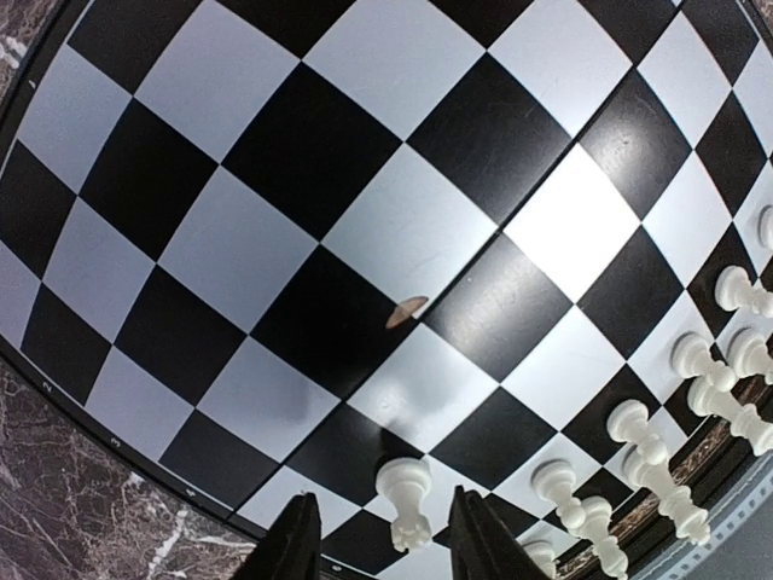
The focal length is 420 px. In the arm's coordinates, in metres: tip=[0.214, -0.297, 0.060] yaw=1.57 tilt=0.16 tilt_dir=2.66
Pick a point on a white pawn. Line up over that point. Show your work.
White pawn: at (404, 480)
Where the gripper would land: (378, 446)
Error right in the picture ≈ 0.007 m
Error up in the picture ≈ -0.009 m
Picture right, in the arm's axes = (cos(yaw), sin(yaw)) = (cos(1.57), sin(1.57)) = (0.001, 1.000)
Picture up, in the arm's axes = (-sin(yaw), cos(yaw)) = (-1.000, 0.001)
Move = error right * picture right + error up * picture up = 0.007 * (0.001, 1.000) + (-0.009) * (-1.000, 0.001) = (0.009, 0.007) m
Goal = tip + move = (0.214, -0.297) + (0.009, 0.007) = (0.223, -0.290) m
Length of the move = sqrt(0.009^2 + 0.007^2) = 0.011 m
Lined up before the move (within 0.02 m)? 0.011 < 0.02, so yes
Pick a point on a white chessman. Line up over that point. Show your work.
White chessman: at (737, 293)
Where the gripper would land: (378, 446)
Error right in the picture ≈ 0.121 m
Error up in the picture ≈ 0.046 m
Picture right, in the arm's axes = (cos(yaw), sin(yaw)) = (cos(1.57), sin(1.57)) = (0.001, 1.000)
Picture up, in the arm's axes = (-sin(yaw), cos(yaw)) = (-1.000, 0.001)
Move = error right * picture right + error up * picture up = 0.121 * (0.001, 1.000) + 0.046 * (-1.000, 0.001) = (-0.046, 0.121) m
Goal = tip + move = (0.214, -0.297) + (-0.046, 0.121) = (0.168, -0.176) m
Length of the move = sqrt((-0.046)^2 + 0.121^2) = 0.129 m
Lined up before the move (within 0.02 m)? 0.129 >= 0.02, so no
